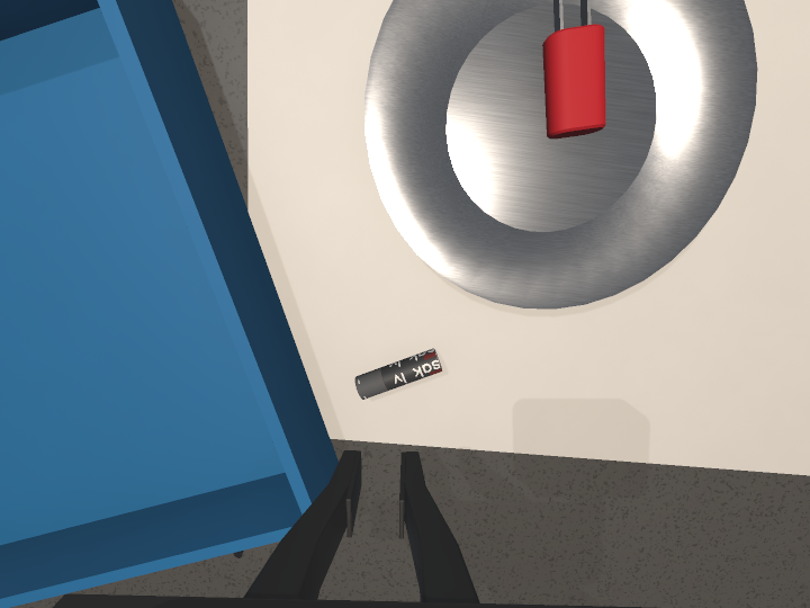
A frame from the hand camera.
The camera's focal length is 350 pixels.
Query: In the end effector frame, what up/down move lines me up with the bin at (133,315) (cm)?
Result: up: 3.9 cm
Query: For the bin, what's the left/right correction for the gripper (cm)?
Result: left: 15.0 cm
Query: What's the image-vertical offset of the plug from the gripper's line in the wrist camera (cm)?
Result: up: 15.8 cm
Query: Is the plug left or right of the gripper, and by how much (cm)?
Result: right: 8.6 cm
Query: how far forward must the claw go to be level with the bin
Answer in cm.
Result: ~7.8 cm
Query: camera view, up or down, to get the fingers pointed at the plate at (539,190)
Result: up
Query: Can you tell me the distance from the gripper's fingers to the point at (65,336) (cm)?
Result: ~20.8 cm
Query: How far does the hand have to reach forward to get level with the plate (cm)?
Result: ~8.2 cm
